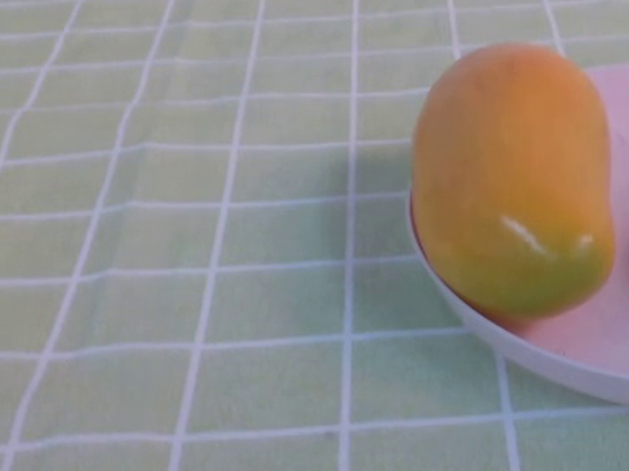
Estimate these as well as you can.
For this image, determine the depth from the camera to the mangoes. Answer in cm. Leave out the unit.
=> 28.4
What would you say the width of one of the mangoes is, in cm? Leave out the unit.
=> 6.2
